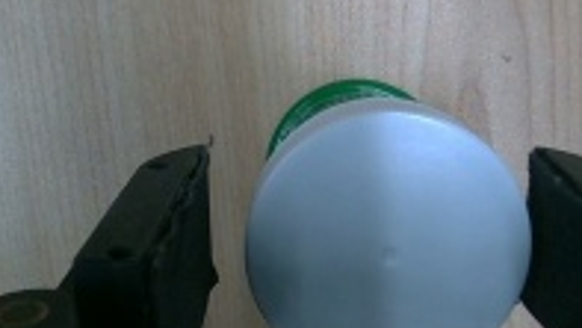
Q: distance camera the spot at pixel 261,128
I need it in inches.
A: 5.5 inches
Q: What is the true 3D distance from the spot at pixel 60,98 to the spot at pixel 559,54 in inches?
A: 4.2 inches
Q: From this vantage point, how far off is the spot at pixel 128,246 in inches?
A: 2.8 inches
Q: What's the camera's distance to the spot at pixel 246,140 in inches?
A: 5.5 inches
